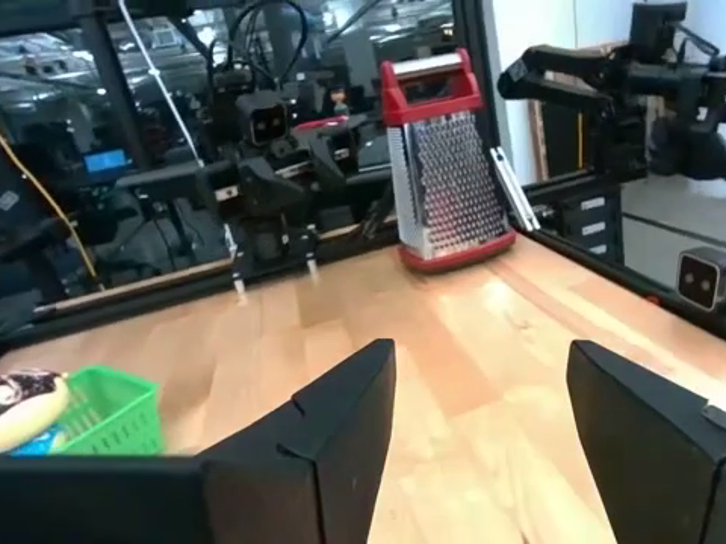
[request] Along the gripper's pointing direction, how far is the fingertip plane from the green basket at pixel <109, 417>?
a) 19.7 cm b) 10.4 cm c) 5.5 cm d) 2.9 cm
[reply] a
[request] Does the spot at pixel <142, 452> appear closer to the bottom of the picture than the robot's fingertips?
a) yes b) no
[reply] a
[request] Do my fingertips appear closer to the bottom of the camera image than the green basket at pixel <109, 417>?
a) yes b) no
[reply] b
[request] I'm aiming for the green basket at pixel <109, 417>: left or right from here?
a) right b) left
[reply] b
